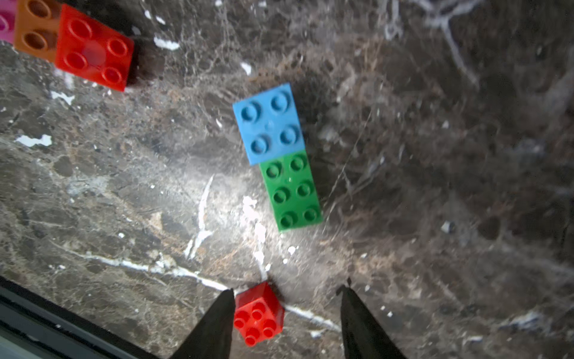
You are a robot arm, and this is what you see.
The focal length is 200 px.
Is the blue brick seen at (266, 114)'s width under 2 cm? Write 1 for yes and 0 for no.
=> 0
